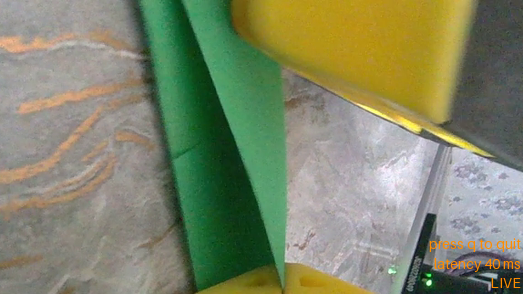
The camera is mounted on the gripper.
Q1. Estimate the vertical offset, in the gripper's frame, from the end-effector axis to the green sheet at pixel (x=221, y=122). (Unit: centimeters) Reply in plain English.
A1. 4.5 centimetres up.

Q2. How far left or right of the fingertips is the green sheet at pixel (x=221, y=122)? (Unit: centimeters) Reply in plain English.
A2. From here, 1.2 centimetres to the left.

